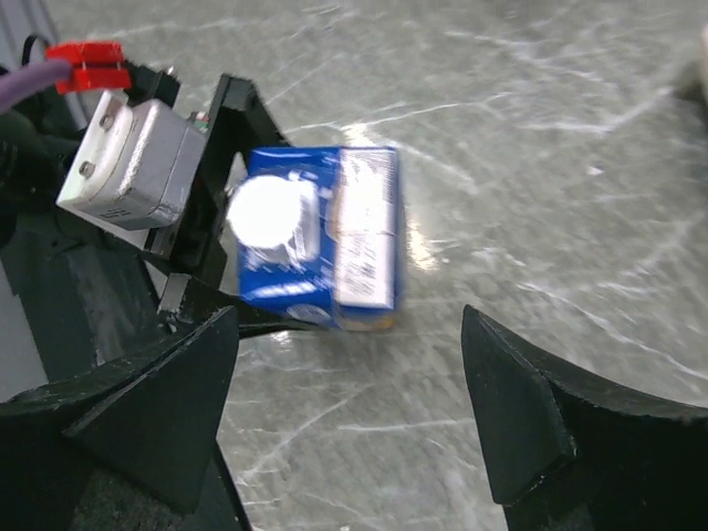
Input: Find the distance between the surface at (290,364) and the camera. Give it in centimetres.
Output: About 39.0 centimetres.
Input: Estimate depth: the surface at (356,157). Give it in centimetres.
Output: About 17.6 centimetres.
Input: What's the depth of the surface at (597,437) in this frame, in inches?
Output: About 2.4 inches.
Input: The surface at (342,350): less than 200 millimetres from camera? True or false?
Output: False.
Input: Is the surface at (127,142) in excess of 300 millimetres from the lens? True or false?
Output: False.
